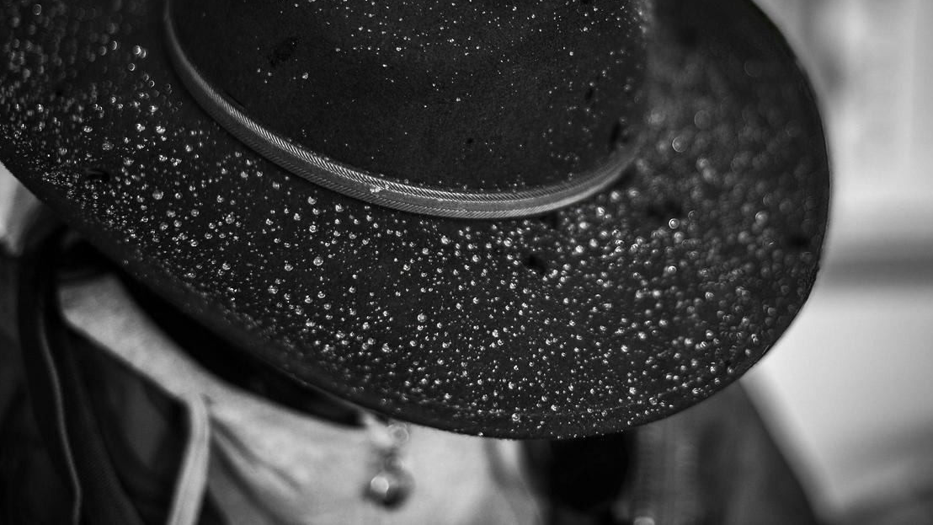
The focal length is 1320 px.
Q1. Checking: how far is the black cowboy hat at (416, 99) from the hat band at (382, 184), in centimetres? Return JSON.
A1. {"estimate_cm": 3.4}

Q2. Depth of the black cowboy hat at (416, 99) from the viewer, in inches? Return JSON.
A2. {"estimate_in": 19.5}

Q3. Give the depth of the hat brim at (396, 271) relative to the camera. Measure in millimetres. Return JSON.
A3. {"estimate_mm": 502}

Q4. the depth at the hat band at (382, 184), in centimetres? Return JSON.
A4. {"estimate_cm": 49.8}

